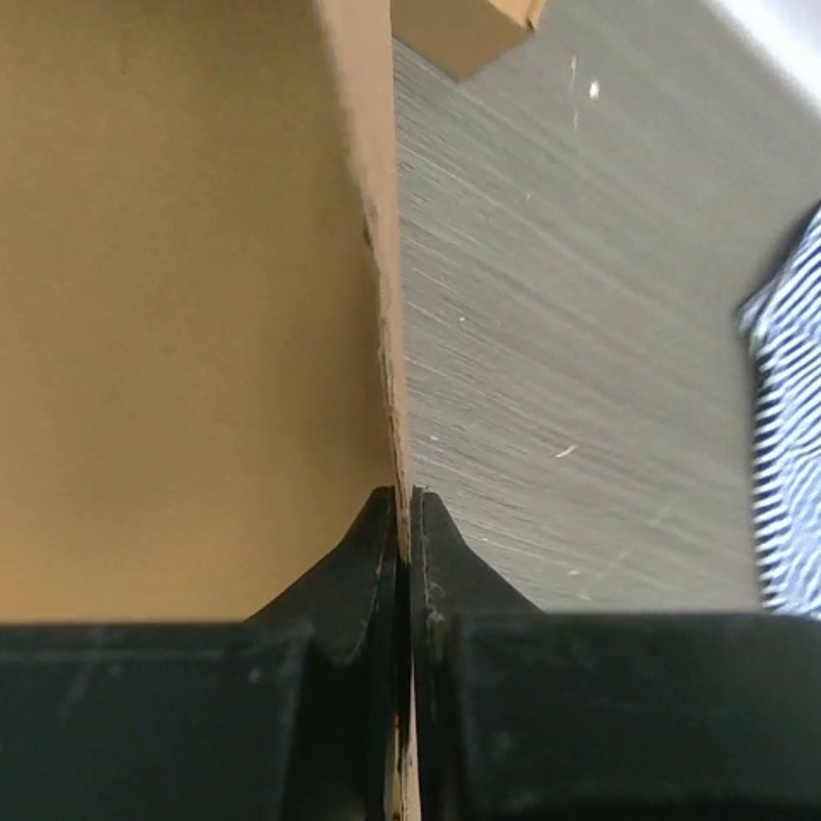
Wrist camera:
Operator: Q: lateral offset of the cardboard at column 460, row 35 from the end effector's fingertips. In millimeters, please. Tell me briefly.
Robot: Looks like 25 mm right.
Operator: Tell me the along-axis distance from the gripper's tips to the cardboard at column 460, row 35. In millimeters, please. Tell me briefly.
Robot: 258 mm.
